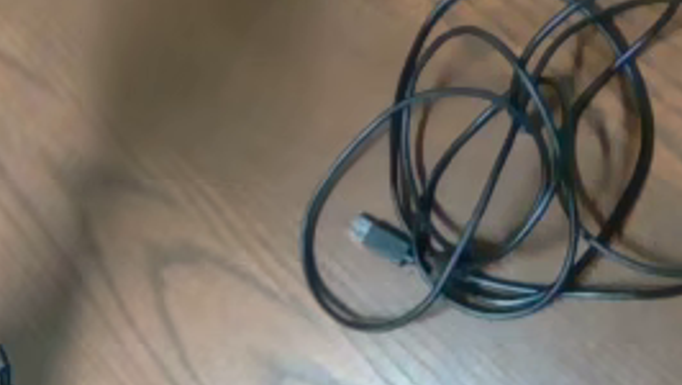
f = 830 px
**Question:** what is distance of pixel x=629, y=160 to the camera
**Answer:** Around 431 mm.

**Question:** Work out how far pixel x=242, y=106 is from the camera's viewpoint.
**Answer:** Looks like 540 mm.

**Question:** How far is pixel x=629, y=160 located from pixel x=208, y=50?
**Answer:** Roughly 284 mm in a straight line.

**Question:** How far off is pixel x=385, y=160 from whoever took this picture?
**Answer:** Around 491 mm.

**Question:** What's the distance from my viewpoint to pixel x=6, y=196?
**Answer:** I'd estimate 608 mm.

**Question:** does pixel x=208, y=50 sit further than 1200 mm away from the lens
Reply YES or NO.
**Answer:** NO.

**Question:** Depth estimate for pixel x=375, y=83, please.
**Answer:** That's 503 mm.

